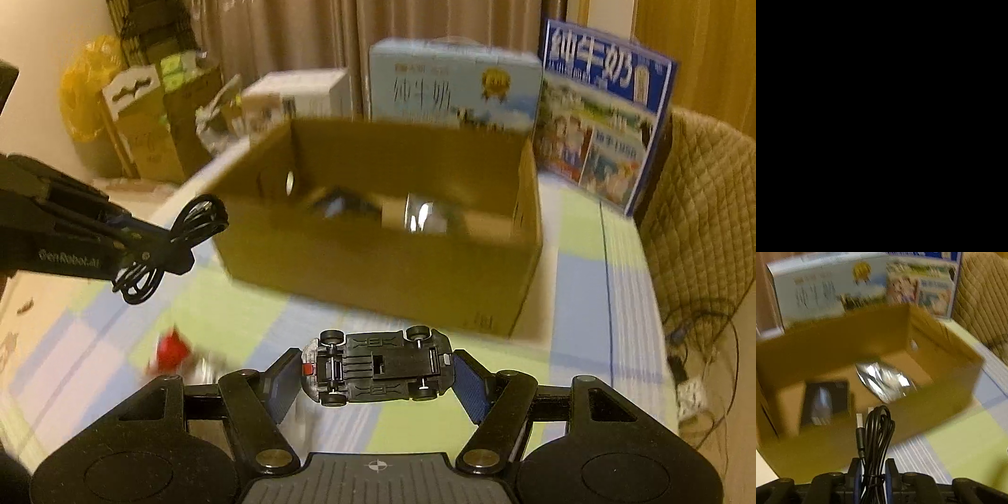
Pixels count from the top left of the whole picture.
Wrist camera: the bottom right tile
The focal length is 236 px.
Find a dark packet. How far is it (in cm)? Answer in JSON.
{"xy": [824, 403], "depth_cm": 37.1}
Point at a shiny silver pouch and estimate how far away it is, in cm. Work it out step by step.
Location: (885, 381)
Opposite edges: (872, 392), (892, 368)
Apparent span = sqrt((892 - 872)**2 + (392 - 368)**2) = 31 px
Physical span ~ 5.7 cm
Depth = focal length * physical span / apparent span = 236 * 5.7 / 31 = 43.4 cm
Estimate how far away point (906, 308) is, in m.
0.44
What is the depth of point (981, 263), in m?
0.65
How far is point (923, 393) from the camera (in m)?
0.29
